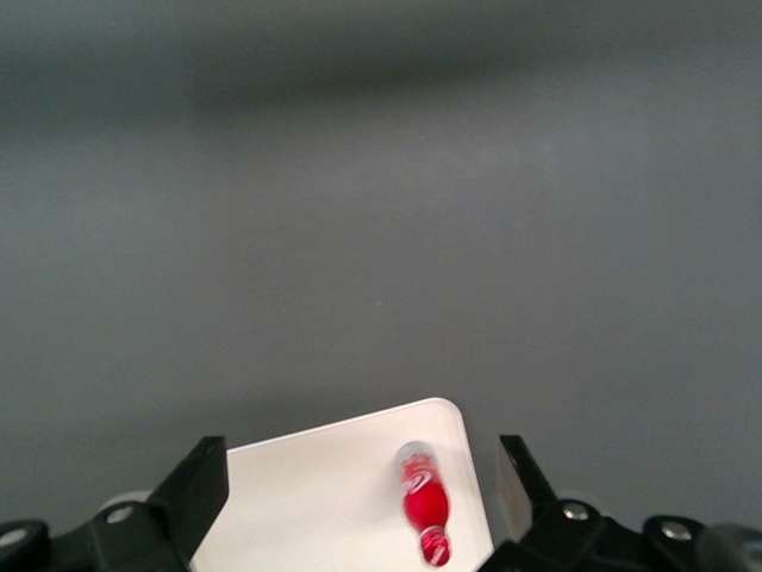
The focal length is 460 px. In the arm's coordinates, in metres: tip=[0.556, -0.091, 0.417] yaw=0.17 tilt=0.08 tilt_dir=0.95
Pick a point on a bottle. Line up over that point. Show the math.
Bottle: pixel (423, 499)
Going straight down, the gripper lands at: (362, 304)
Error right in the image ≈ 0.059 m
Error up in the image ≈ -0.194 m
Image right, in the arm's axes = (cos(yaw), sin(yaw)) = (cos(0.17), sin(0.17)) = (0.986, 0.169)
Image up, in the arm's axes = (-sin(yaw), cos(yaw)) = (-0.169, 0.986)
Move = error right × image right + error up × image up = 0.059 × (0.986, 0.169) + (-0.194) × (-0.169, 0.986) = (0.091, -0.181) m
Target = tip + move = (0.556, -0.091) + (0.091, -0.181) = (0.647, -0.272) m
Distance to move = √(0.091² + (-0.181)²) = 0.203 m
Lined up already (within 0.02 m)? 0.203 ≥ 0.02, so no
